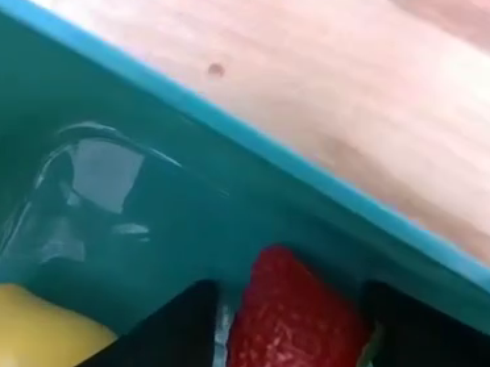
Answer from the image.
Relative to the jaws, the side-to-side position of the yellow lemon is 5 centimeters to the left.
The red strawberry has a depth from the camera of 9 centimeters.
